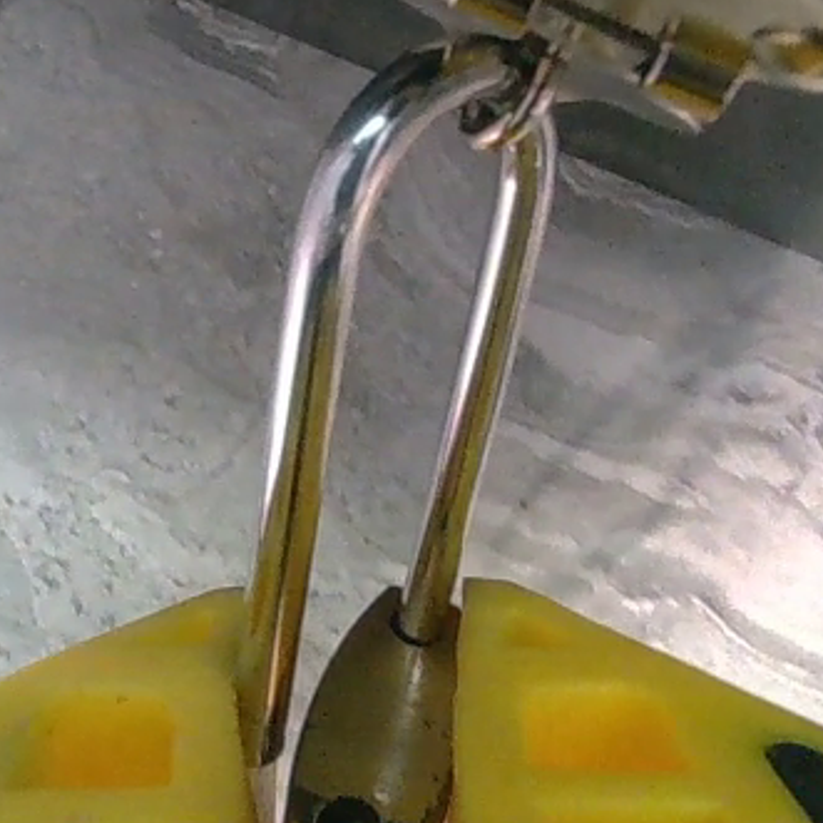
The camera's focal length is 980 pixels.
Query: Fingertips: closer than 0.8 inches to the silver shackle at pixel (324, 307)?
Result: no
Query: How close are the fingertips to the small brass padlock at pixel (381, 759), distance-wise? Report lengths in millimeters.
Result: Looks like 15 millimeters.
